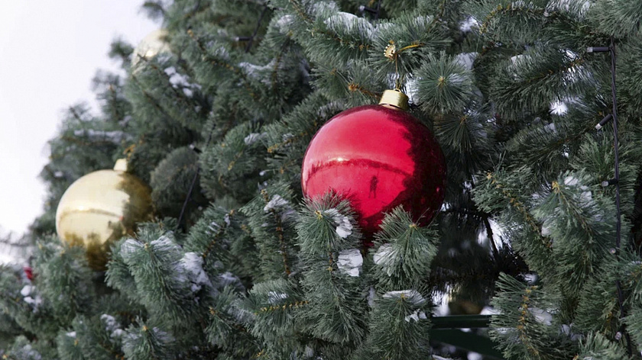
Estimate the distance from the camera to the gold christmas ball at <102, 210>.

1.76 metres

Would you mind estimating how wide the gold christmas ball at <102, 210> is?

0.17 metres

